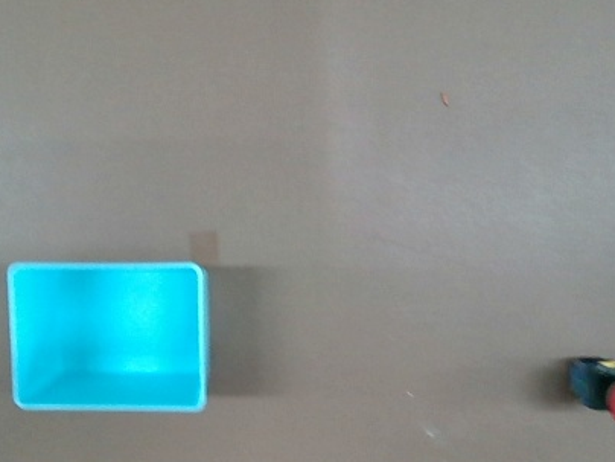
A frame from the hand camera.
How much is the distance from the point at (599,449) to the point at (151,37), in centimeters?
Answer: 50.8 centimeters
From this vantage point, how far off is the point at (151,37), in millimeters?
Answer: 484 millimeters
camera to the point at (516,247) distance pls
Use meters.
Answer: 0.499 meters
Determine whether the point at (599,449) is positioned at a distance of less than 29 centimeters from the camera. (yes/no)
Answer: No
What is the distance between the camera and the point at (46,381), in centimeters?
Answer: 45.3 centimeters
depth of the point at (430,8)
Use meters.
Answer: 0.491 meters
